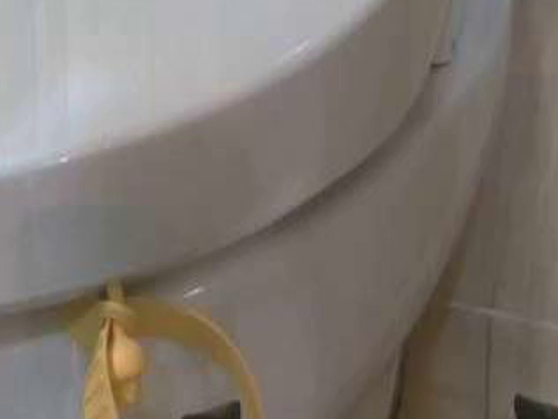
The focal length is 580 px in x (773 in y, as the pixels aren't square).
**Question:** I need to know which of the spot at pixel (x=48, y=402) and the spot at pixel (x=352, y=23) is farther from the camera. Return JSON.
**Answer:** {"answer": "spot at pixel (x=352, y=23)"}

**Question:** Need depth of the yellow clip near (x=133, y=358) from the camera. (Unit: mm) Return JSON.
**Answer:** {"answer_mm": 213}

**Question:** How far is the spot at pixel (x=189, y=204) from me, looking through this camera, in mm? Return JSON.
**Answer:** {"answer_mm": 215}

**Question:** Find the distance between the spot at pixel (x=122, y=287) and the camera. (Unit: mm) Return JSON.
**Answer:** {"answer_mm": 213}

**Question:** Estimate the real-world distance between the yellow clip near (x=133, y=358) and the spot at pixel (x=352, y=23). (Unit: mm) Return JSON.
**Answer:** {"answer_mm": 138}

**Question:** Let me know the depth of the spot at pixel (x=182, y=135). (Unit: mm) Return JSON.
**Answer:** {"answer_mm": 209}

**Question:** What distance separates the spot at pixel (x=262, y=117) from the camera, in mm? Return JSON.
**Answer:** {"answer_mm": 227}

**Question:** Is the spot at pixel (x=230, y=75) more than 400 mm from where the picture was taken? Return JSON.
**Answer:** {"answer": false}

